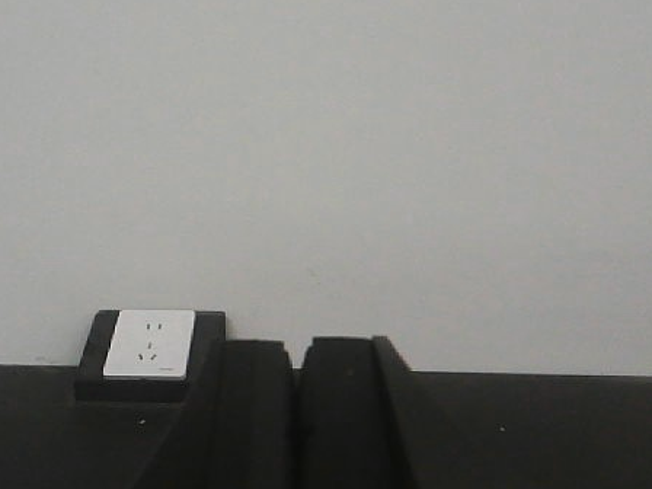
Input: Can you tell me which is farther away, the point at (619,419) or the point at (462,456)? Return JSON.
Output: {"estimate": "point at (619,419)"}
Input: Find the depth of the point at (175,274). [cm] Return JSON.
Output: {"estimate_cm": 82.2}
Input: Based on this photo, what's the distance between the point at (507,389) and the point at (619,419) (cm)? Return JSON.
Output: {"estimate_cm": 11.0}
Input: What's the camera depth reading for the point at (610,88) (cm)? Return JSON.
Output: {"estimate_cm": 78.0}
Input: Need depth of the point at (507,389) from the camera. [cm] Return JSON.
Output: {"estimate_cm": 77.8}
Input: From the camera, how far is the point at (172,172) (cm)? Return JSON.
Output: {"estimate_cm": 79.7}
